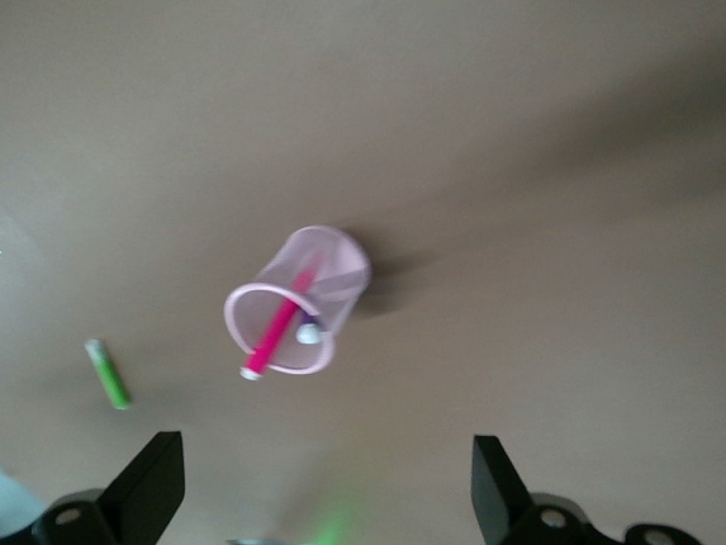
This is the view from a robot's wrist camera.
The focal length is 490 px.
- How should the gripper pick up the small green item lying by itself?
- Grip it gently across its middle.
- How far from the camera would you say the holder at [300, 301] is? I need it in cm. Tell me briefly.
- About 34.8 centimetres from the camera.
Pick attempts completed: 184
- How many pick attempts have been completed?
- 184 pick attempts have been completed.
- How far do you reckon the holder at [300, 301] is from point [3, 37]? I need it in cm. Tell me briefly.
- It's about 37.1 centimetres.
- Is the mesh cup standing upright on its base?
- No, it isn't.
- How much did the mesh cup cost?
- The photo doesn't show a price, so I can't tell what it cost.
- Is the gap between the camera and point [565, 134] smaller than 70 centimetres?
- yes
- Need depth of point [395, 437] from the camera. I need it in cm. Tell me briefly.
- About 56.7 centimetres from the camera.
